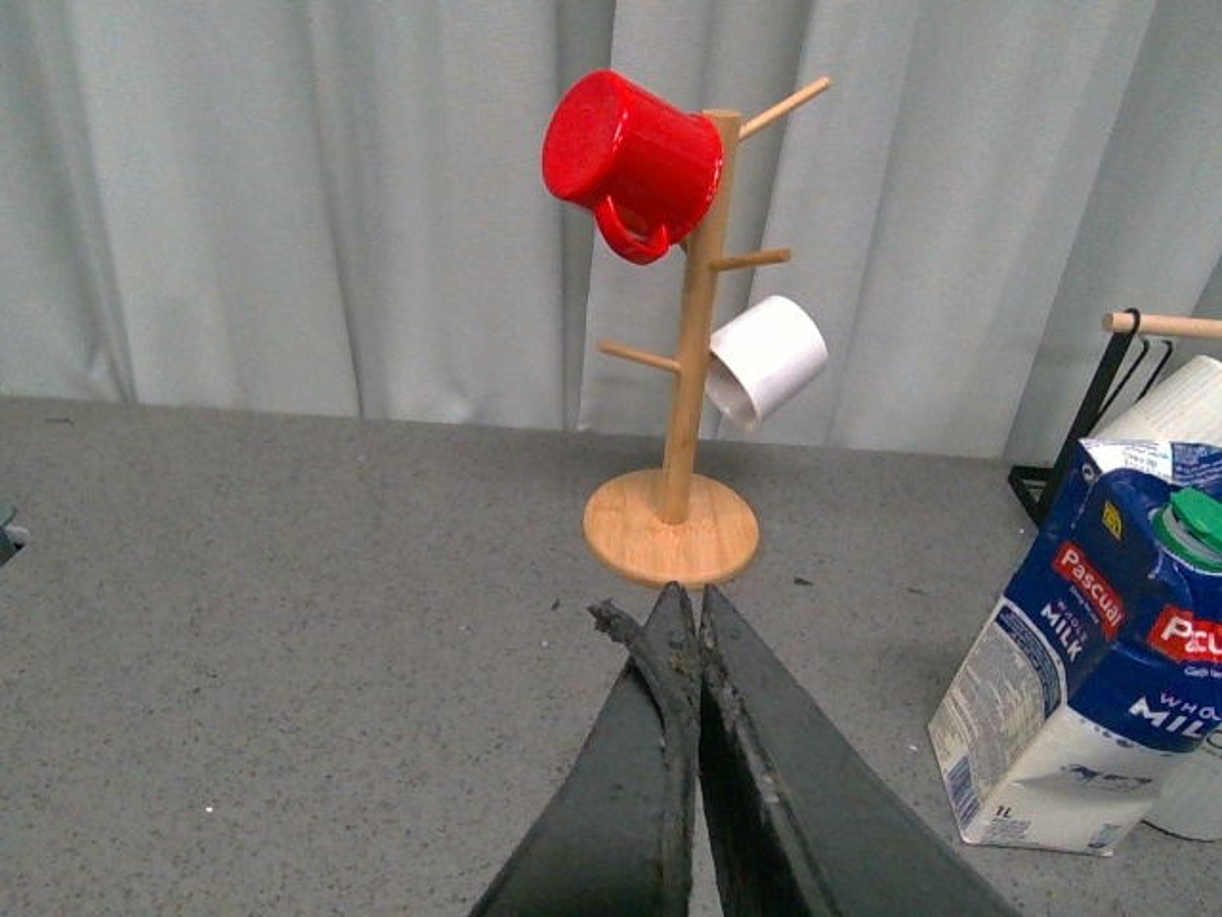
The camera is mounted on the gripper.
[request] Suppose the camera sits at the origin with axes x right, y down, z forward. Where, in centimetres, is the wooden mug tree?
[reply] 4.0, 3.9, 56.7
[request] What would the coordinates of the small white cup be in the camera's reference frame (x right, y down, z forward), in centimetres?
[reply] 10.4, -7.6, 49.1
[request] Could you estimate the x, y, z coordinates of the red mug relative to the camera? I'd like them in centimetres, and the axes are x right, y down, z forward.
[reply] 1.1, -15.2, 36.8
